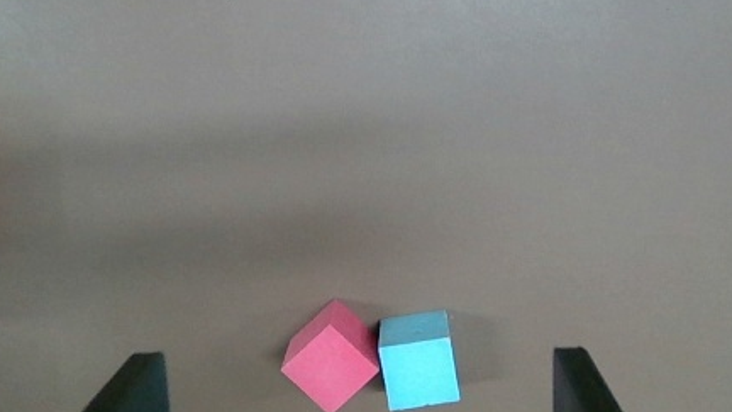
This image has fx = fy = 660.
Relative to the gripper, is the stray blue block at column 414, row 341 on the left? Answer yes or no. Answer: No
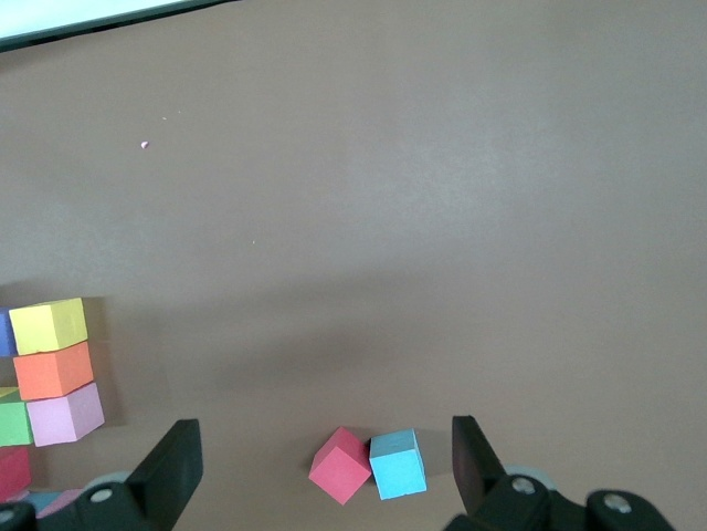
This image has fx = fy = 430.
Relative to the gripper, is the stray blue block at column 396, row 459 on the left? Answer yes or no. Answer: No
